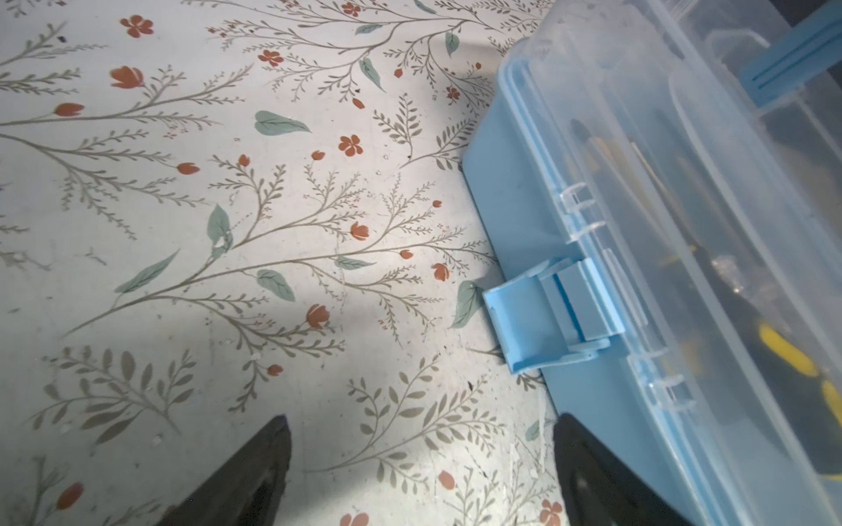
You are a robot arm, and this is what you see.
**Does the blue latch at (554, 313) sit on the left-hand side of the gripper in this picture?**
no

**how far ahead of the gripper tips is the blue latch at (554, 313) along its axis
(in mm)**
61

